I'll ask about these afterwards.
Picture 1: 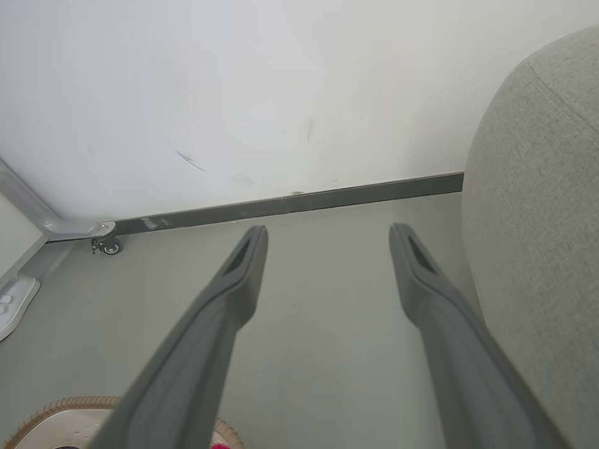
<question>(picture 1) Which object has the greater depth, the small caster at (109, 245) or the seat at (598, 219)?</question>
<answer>the small caster</answer>
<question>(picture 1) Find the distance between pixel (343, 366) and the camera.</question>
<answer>approximately 422 mm</answer>
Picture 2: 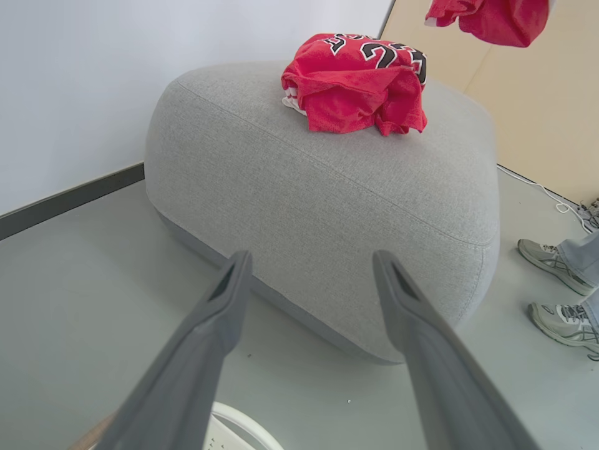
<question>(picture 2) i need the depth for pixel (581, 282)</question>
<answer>approximately 879 mm</answer>
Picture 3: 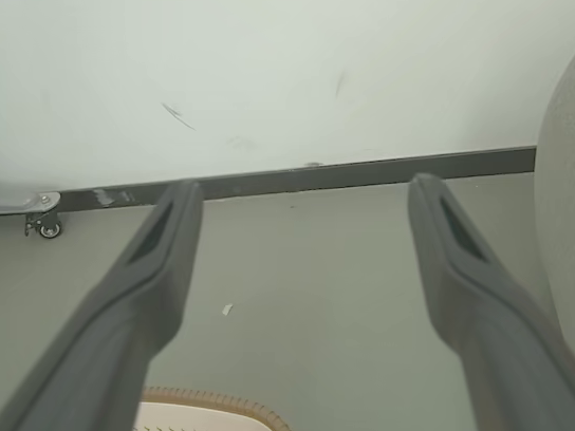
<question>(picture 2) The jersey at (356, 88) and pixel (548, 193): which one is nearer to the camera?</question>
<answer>the jersey at (356, 88)</answer>
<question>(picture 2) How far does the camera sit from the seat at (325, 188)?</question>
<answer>approximately 360 mm</answer>
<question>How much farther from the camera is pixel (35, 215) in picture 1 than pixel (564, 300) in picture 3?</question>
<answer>323 mm</answer>
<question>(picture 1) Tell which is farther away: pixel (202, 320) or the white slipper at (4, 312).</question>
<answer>the white slipper at (4, 312)</answer>
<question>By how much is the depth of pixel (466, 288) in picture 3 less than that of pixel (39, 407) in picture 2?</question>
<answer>293 mm</answer>
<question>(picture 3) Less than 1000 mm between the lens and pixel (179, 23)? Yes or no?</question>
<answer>yes</answer>
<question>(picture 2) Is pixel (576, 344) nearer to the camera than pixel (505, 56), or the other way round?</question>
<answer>pixel (576, 344)</answer>
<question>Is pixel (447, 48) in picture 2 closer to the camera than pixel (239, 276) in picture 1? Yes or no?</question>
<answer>no</answer>
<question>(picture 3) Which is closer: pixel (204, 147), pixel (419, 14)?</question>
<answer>pixel (419, 14)</answer>
